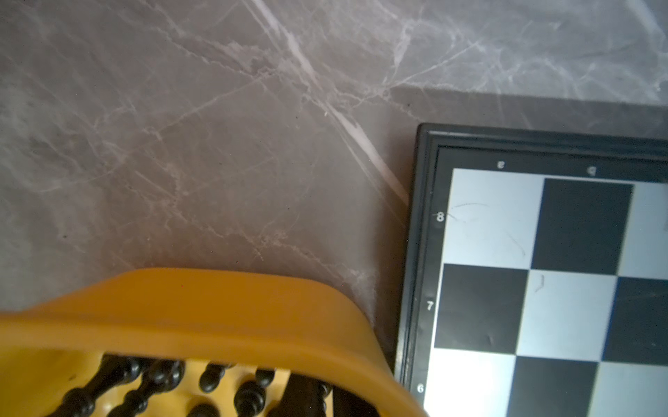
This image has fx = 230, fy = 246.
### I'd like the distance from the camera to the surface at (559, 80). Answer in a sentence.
From the lens, the surface at (559, 80) is about 107 millimetres away.

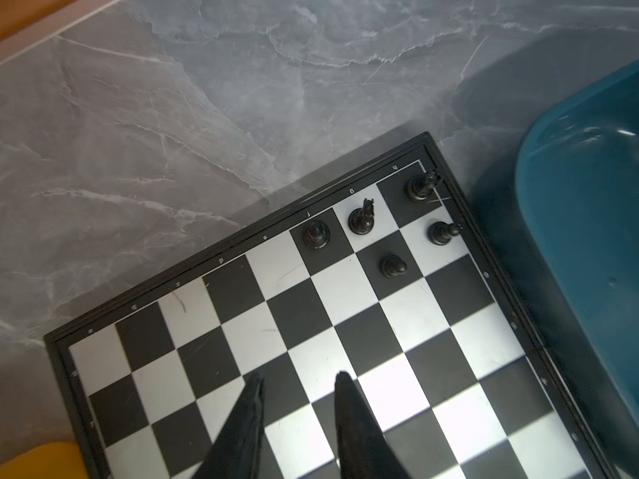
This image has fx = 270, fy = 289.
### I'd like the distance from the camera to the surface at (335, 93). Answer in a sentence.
From the lens, the surface at (335, 93) is about 227 millimetres away.

